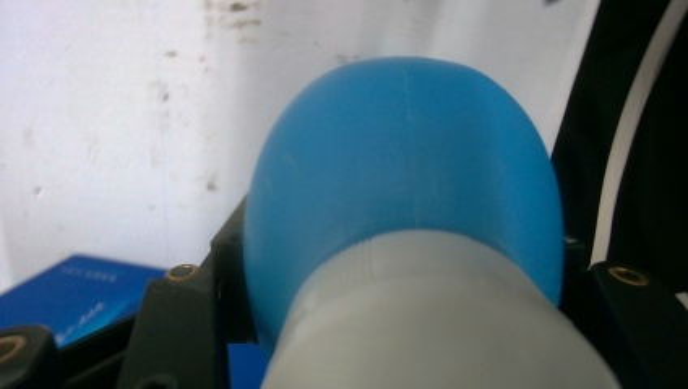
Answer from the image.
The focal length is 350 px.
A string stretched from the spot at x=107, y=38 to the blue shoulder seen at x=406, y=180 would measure 28 cm.
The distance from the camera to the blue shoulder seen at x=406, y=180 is 8 cm.
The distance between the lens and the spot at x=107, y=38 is 26 cm.
